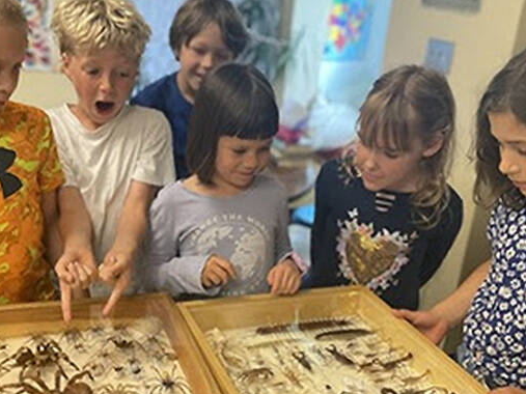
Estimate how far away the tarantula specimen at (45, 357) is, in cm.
109.7
